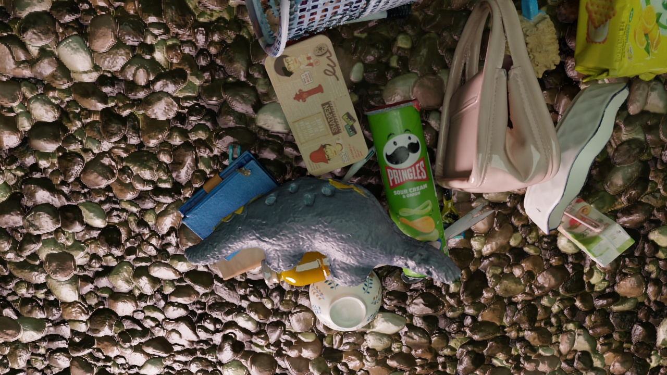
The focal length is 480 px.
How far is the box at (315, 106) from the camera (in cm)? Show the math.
Opposite edges: (293, 44), (341, 167)
Physical size across the line of sight ~ 17.3 cm
Apparent size = sqrt((341 - 293)**2 + (167 - 44)**2) = 132 px
Depth = focal length * physical size / apparent size = 480 * 17.3 / 132 = 62.9 cm
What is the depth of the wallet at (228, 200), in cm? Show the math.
Opposite edges: (188, 228), (264, 167)
Physical size across the line of sight ~ 13.5 cm
Apparent size = sqrt((264 - 188)**2 + (228 - 167)**2) = 97 px
Depth = focal length * physical size / apparent size = 480 * 13.5 / 97 = 66.8 cm
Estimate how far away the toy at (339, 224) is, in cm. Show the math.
Opposite edges: (199, 242), (458, 280)
Physical size across the line of sight ~ 33.8 cm
Apparent size = sqrt((458 - 199)**2 + (280 - 242)**2) = 262 px
Depth = focal length * physical size / apparent size = 480 * 33.8 / 262 = 61.9 cm
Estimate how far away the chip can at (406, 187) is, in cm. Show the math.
Opposite edges: (415, 100), (447, 255)
Physical size across the line of sight ~ 21.3 cm
Apparent size = sqrt((447 - 415)**2 + (255 - 100)**2) = 158 px
Depth = focal length * physical size / apparent size = 480 * 21.3 / 158 = 64.7 cm
